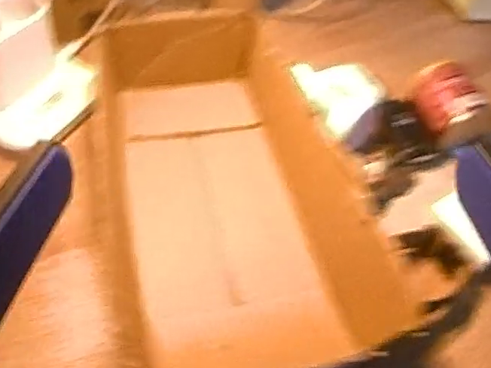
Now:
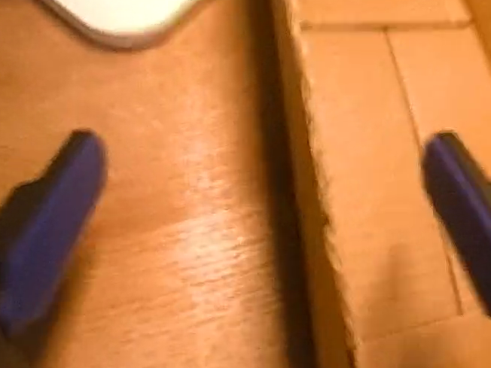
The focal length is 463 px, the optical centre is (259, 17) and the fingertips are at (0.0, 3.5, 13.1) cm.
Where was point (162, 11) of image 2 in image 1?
[49, 133]
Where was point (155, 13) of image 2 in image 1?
[44, 134]
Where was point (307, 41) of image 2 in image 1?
[132, 148]
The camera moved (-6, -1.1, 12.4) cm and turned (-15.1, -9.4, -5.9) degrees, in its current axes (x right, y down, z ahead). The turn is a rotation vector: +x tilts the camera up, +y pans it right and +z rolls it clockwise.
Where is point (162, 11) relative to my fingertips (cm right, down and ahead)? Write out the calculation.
Match in image 1: (49, 133)
Lens distortion: too large to triangulate
Depth ≈ 20.5 cm
Right of the camera = (x − centre x) × depth / focal length = (162 − 259) × 20.5 / 463 = -4.3 cm
Down from the camera = (y − centre y) × depth / focal length = (11 − 17) × 20.5 / 463 = -0.3 cm
From the fingertips = (right, down, depth) − fingertips = (-4.3, -0.3, 20.5) − (0.0, 3.5, 13.1) = (-4.3, -3.8, 7.4) cm
Between the fingers? no
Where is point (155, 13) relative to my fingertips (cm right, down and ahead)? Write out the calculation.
Match in image 1: (44, 134)
Lens distortion: too large to triangulate
Depth ≈ 20.4 cm
Right of the camera = (x − centre x) × depth / focal length = (155 − 259) × 20.4 / 463 = -4.6 cm
Down from the camera = (y − centre y) × depth / focal length = (13 − 17) × 20.4 / 463 = -0.2 cm
From the fingertips = (right, down, depth) − fingertips = (-4.6, -0.2, 20.4) − (0.0, 3.5, 13.1) = (-4.6, -3.7, 7.3) cm
Between the fingers? no
